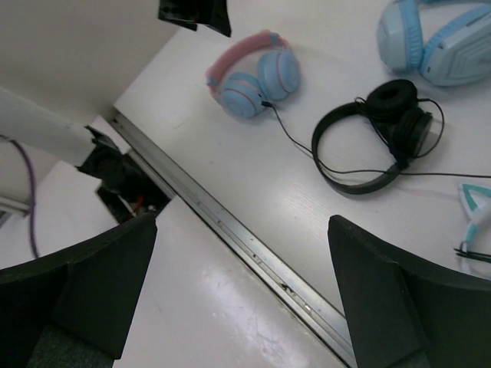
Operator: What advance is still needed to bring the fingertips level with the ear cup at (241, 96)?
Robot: That'd be 363 mm.
